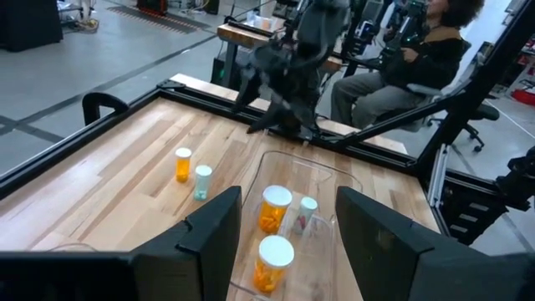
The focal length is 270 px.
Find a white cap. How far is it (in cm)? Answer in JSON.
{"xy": [276, 249], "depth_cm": 34.0}
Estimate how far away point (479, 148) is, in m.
3.03
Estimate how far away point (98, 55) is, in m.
2.82
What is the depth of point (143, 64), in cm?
288.0
